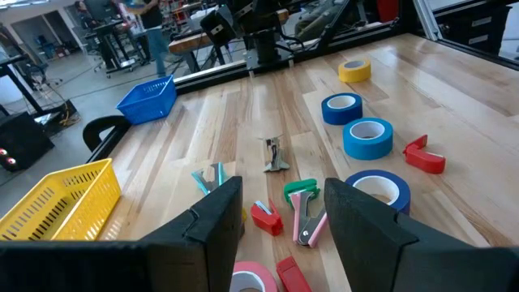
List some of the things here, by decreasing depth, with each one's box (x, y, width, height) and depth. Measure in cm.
- blue plastic basket: [116, 75, 61, 50]; 56.5 cm
- yellow tape roll: [338, 59, 33, 24]; 50.4 cm
- yellow plastic basket: [0, 159, 121, 81]; 40.3 cm
- blue tape roll: [321, 92, 41, 33]; 39.3 cm
- silver metal clip: [264, 136, 26, 36]; 36.0 cm
- blue tape roll: [343, 118, 49, 42]; 34.8 cm
- red stapler: [403, 135, 43, 39]; 27.7 cm
- red stapler: [251, 200, 32, 36]; 26.7 cm
- blue tape roll: [345, 170, 65, 45]; 25.8 cm
- pink hole punch: [290, 191, 37, 56]; 25.3 cm

